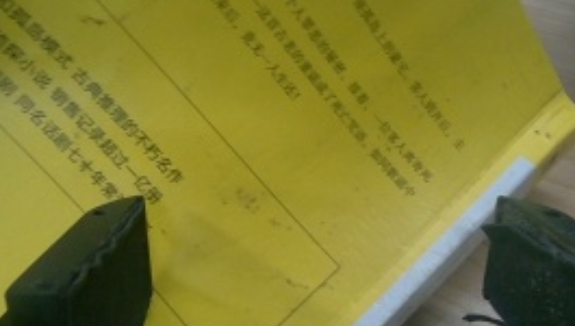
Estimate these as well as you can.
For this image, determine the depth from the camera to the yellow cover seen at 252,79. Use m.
Approximately 0.093 meters.
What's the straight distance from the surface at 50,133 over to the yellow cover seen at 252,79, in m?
Approximately 0.043 meters.
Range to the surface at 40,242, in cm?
Approximately 8.9 centimeters.
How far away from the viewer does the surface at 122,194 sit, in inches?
Approximately 3.6 inches.
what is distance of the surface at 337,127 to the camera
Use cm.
Approximately 9.8 centimeters.
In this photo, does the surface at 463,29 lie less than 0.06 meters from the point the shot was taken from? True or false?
False.
